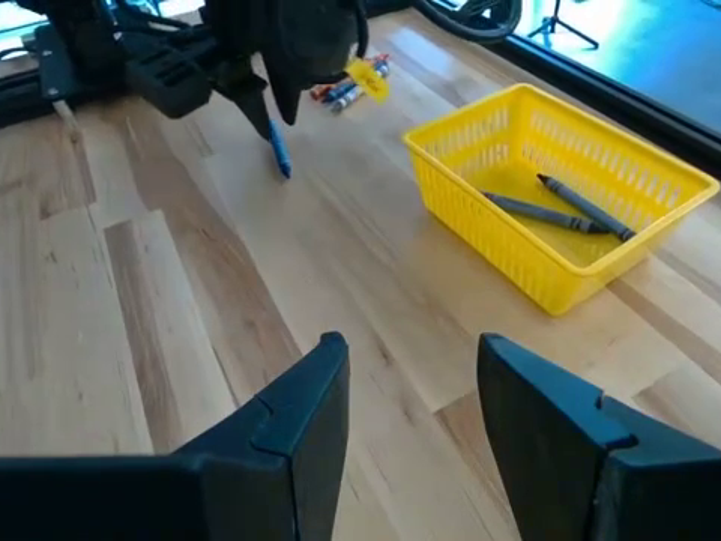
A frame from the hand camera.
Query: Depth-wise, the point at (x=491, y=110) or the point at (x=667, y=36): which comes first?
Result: That would be the point at (x=491, y=110).
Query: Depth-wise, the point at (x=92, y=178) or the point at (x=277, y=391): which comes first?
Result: That would be the point at (x=277, y=391).
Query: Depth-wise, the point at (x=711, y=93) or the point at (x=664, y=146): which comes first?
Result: That would be the point at (x=664, y=146).
